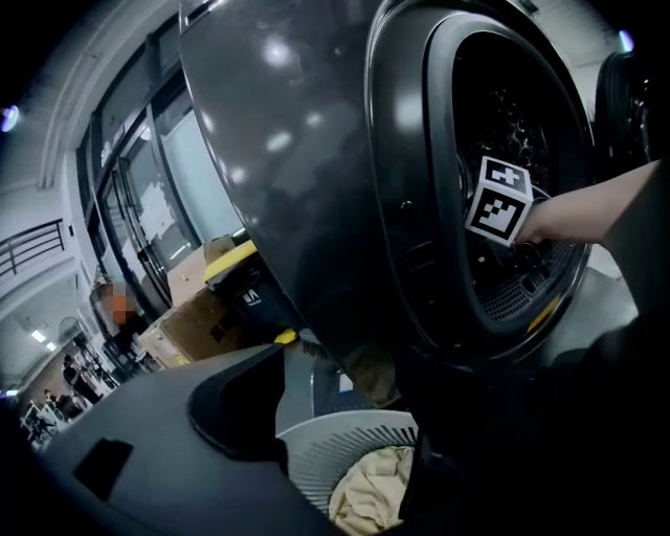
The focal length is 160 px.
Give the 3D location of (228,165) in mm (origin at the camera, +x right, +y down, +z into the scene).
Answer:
(-56, -51, 63)

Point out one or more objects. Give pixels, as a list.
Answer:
- beige garment (371,486)
- basket (336,436)

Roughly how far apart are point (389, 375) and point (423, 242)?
127mm

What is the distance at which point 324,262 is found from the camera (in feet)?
0.296

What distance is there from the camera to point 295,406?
0.461 metres

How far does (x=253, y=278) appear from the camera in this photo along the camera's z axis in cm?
60.5

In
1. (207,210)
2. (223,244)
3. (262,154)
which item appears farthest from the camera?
(207,210)

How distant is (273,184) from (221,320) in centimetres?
90.6

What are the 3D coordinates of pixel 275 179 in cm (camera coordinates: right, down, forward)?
(-3.0, -4.2, 6.7)

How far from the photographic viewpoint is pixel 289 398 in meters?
0.501

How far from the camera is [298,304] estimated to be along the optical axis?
8.5 centimetres

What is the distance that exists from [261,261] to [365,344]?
1.949 feet

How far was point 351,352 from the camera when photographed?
11.0 centimetres

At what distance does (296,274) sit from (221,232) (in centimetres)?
151.1

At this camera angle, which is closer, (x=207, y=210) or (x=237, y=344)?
(x=237, y=344)

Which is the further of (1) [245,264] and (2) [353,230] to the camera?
(1) [245,264]

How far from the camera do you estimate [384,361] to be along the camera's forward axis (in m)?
0.124

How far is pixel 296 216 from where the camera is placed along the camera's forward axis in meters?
0.077
